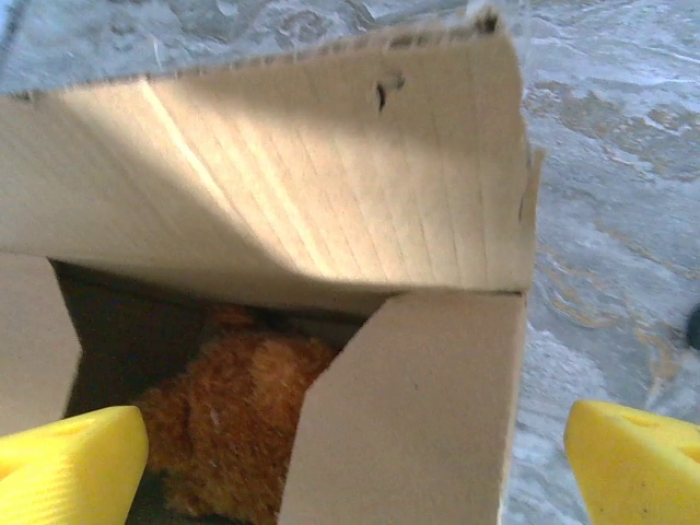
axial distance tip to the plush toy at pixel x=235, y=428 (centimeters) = 8
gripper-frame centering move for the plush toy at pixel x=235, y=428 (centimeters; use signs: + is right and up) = -5, -8
